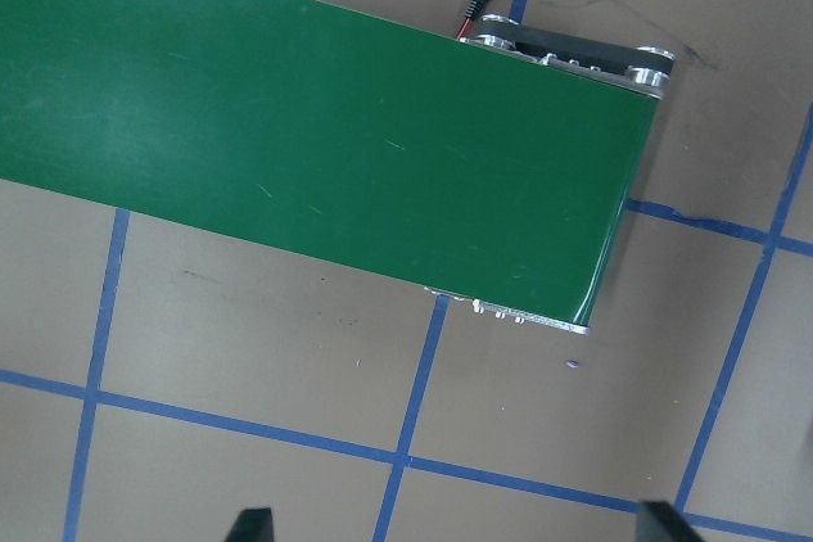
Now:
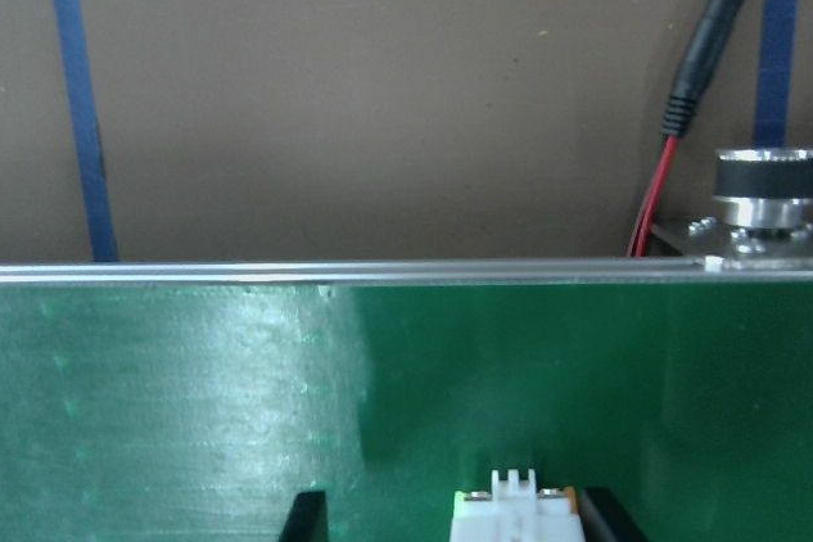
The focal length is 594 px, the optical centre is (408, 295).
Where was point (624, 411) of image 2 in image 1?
[415, 94]
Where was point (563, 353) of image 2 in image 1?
[396, 61]
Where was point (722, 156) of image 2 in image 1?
[484, 18]
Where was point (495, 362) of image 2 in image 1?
[367, 58]
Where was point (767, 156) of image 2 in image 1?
[497, 19]
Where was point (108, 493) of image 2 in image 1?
[160, 80]
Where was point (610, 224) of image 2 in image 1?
hidden
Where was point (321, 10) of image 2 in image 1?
out of view
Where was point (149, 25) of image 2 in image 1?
out of view
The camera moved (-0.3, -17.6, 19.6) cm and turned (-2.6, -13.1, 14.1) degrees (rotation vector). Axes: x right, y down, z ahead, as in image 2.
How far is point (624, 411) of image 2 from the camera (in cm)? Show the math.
Match in image 1: (415, 94)
Lens distortion: small
Corrected for the turn = (415, 94) rotated by (2.6, 13.1, -14.1) degrees = (498, 47)
Disparity in y = 47 - 411 = -364 px
Pixels from centre = 47 - 295 = -248 px
Depth = (focal length × move down - pixels from centre × move ahead) / disparity = (594 × (-17.6) - (-248) × 19.6) / (-364) = (-10454.4 - (-4860.8)) / (-364) = -5593.6 / (-364) = 15.4 cm
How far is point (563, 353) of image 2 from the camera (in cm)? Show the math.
Match in image 1: (396, 61)
Lens distortion: small
Corrected for the turn = (396, 61) rotated by (2.6, 13.1, -14.1) degrees = (471, 20)
Disparity in y = 20 - 353 = -333 px
Pixels from centre = 20 - 295 = -275 px
Depth = (focal length × move down - pixels from centre × move ahead) / disparity = (594 × (-17.6) - (-275) × 19.6) / (-333) = (-10454.4 - (-5390)) / (-333) = -5064.4 / (-333) = 15.2 cm
